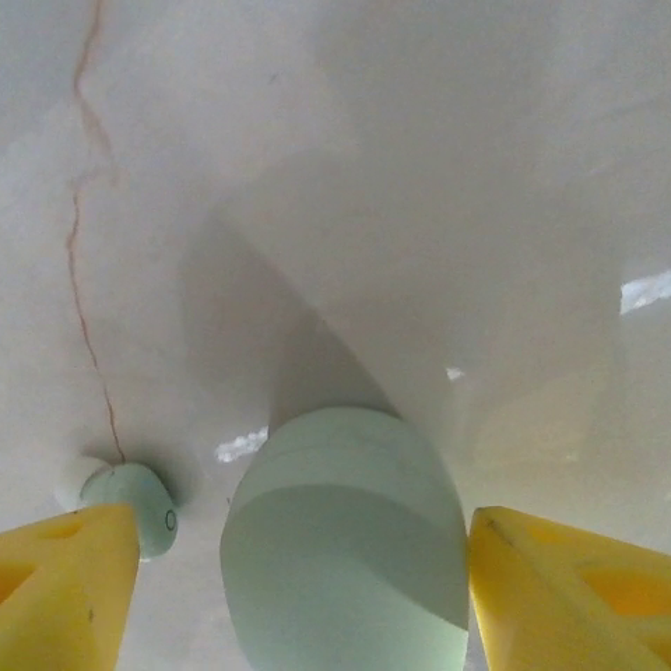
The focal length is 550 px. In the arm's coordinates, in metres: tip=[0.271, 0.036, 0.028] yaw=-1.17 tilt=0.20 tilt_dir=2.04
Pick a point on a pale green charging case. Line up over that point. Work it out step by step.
Pale green charging case: at (343, 545)
Going straight down, the gripper lands at: (302, 531)
Gap right in the image: about 0.008 m
Gap up in the image: about 0.017 m (as if seen from straight overhead; perspective puts the point's pixel below the landing spot)
Image right, in the arm's axes = (cos(yaw), sin(yaw)) = (cos(-1.17), sin(-1.17)) = (0.390, -0.921)
Image up, in the arm's axes = (-sin(yaw), cos(yaw)) = (0.921, 0.390)
Move = gap right * image right + gap up * image up = 0.008 * (0.390, -0.921) + 0.017 * (0.921, 0.390) = (0.019, -0.001) m
Target = tip + move = (0.271, 0.036) + (0.019, -0.001) = (0.290, 0.035) m
Length of the move = sqrt(0.019^2 + (-0.001)^2) = 0.019 m
Lined up before moving (within 0.02 m)? 0.019 < 0.02, so yes
